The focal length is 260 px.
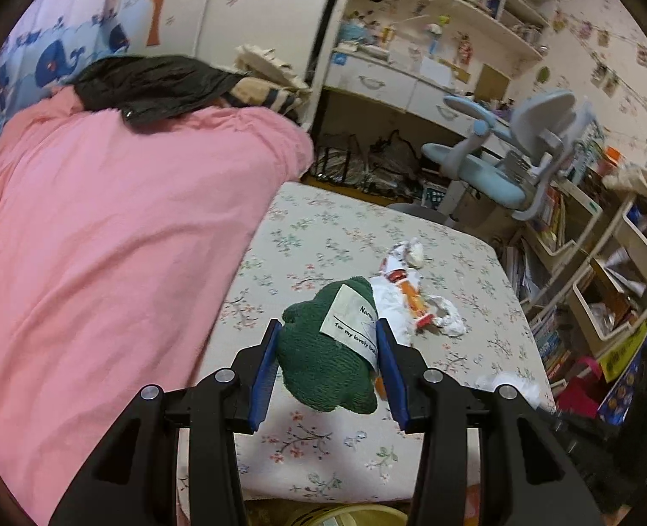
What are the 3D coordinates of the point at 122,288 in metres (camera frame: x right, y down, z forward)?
(-0.184, 0.023, 0.186)

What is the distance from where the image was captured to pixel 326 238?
1.327 ft

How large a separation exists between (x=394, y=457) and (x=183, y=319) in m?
0.237

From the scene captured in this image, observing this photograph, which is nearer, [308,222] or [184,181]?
[184,181]

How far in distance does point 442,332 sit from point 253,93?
2.497 ft

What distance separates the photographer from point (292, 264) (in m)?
0.344

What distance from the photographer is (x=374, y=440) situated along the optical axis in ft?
0.648

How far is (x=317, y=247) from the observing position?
0.383 meters

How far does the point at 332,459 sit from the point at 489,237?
1159 millimetres

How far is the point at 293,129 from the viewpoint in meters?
0.651

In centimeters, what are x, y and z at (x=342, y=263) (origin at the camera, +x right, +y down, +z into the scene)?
(2.7, 0.0, 37.3)

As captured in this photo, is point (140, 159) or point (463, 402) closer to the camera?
point (463, 402)

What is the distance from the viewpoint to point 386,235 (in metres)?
0.457

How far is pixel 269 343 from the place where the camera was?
101 millimetres

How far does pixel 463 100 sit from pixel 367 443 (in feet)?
2.678

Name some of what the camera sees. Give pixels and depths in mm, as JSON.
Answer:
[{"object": "white label", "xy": [354, 324], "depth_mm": 109}, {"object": "floral tablecloth", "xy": [329, 239], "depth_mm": 405}, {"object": "orange wrapper", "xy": [416, 299], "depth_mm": 318}, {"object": "pink blanket", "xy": [117, 239], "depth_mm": 203}]

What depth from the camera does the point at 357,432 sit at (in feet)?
0.663

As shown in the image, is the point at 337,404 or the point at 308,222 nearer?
the point at 337,404
